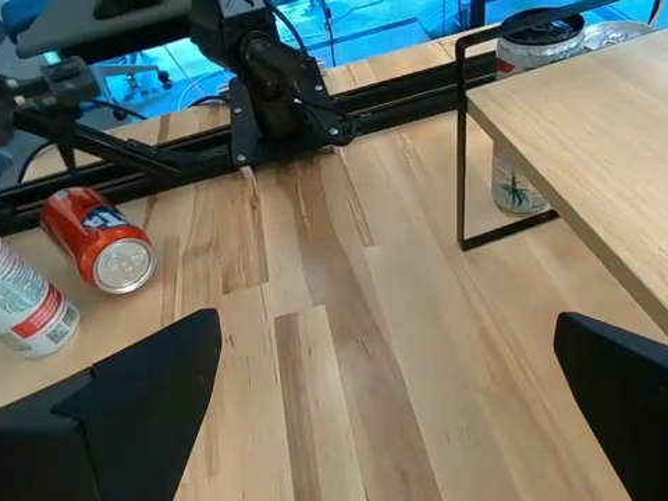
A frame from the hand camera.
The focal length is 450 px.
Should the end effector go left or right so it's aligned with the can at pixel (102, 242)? left
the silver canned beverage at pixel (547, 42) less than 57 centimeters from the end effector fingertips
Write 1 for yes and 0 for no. 1
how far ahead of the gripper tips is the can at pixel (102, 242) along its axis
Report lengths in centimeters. 26.5
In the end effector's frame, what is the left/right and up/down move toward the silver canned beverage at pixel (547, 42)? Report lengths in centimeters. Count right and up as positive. 11.4, 8.0
